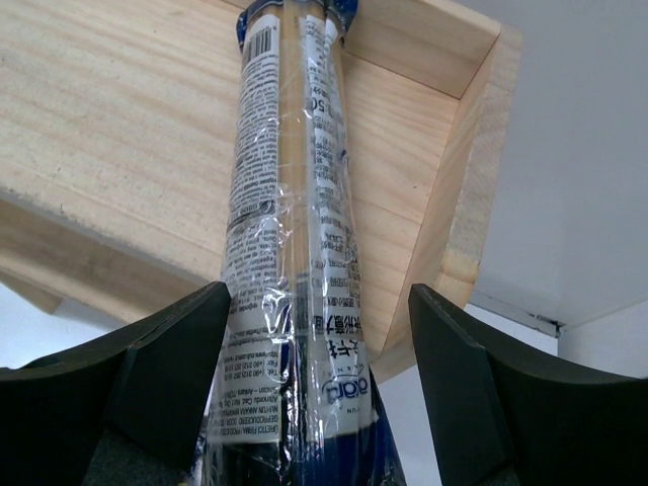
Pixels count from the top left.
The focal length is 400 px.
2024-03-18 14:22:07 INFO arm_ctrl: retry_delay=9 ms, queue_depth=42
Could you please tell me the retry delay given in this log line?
9 ms

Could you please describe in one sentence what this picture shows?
A long pack in clear and blue plastic wrapping, with printed labels, sits between two black gripper fingers above a light wooden tray.

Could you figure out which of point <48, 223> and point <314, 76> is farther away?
Point <48, 223>, it's more distant.

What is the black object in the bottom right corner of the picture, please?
A gripper finger

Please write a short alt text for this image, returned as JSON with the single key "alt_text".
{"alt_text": "Black gripper fingers on either side of a long, plastic-wrapped pack over a pale wooden tray"}

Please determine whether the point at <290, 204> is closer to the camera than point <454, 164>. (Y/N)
Y.

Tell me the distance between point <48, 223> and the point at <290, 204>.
My estimate is 35.9cm.

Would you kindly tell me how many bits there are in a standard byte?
Eight bits

